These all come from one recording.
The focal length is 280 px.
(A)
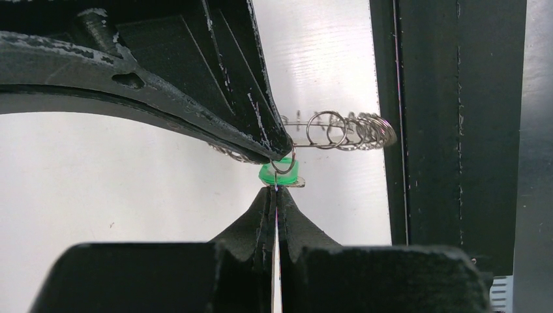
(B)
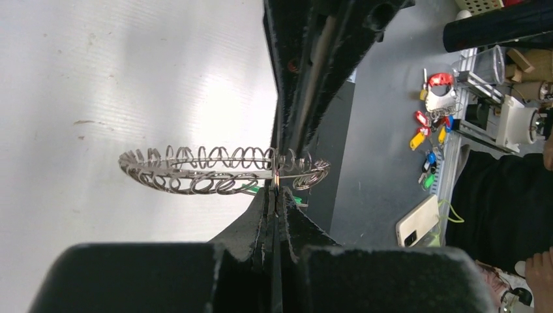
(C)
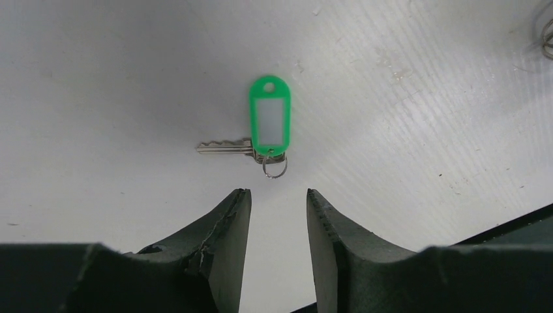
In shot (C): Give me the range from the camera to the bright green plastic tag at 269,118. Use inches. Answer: 6.1
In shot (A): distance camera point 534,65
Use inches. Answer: 12.3
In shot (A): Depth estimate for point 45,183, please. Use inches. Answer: 17.2
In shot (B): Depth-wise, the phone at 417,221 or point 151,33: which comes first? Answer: point 151,33
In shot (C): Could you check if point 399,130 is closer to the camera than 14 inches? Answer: Yes.
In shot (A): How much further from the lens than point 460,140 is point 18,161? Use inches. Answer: 3.6
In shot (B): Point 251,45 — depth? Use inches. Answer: 15.3
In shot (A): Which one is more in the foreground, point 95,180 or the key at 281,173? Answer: key at 281,173
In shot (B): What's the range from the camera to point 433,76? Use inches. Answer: 25.6
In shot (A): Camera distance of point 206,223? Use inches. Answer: 16.3
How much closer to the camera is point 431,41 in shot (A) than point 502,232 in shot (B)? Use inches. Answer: 20.1
